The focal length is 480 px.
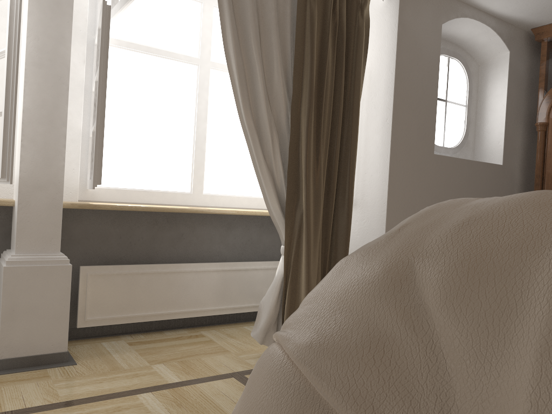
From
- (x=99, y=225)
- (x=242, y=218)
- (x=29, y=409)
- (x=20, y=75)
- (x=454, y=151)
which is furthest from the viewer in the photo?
(x=454, y=151)

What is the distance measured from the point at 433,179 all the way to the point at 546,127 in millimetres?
1136

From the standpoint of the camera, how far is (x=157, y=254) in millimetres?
3063

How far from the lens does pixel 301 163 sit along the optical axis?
2671 millimetres

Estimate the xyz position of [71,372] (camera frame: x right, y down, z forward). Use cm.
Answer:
(-97, 79, 228)

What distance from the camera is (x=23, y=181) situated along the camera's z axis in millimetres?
2296

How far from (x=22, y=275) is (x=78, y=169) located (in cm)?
74

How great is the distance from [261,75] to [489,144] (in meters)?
2.08

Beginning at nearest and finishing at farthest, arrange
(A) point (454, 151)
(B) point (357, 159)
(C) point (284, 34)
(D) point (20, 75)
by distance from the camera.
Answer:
(D) point (20, 75) → (C) point (284, 34) → (B) point (357, 159) → (A) point (454, 151)

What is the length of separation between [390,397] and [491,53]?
3.89 meters

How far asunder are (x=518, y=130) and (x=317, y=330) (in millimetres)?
3820

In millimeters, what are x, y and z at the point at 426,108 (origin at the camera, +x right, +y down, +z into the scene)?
(971, -636, 3090)

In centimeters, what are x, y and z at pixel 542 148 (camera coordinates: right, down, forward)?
(199, -44, 357)

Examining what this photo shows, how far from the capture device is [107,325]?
9.52 ft

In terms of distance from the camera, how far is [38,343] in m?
2.32

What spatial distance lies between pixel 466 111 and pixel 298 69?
1.71m

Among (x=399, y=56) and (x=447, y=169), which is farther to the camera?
(x=447, y=169)

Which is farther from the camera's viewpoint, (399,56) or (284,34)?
(399,56)

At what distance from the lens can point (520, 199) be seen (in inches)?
18.1

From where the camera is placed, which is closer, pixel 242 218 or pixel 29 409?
pixel 29 409

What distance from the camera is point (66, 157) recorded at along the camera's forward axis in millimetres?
2735

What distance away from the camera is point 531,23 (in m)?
3.54

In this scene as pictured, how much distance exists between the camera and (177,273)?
3025 mm
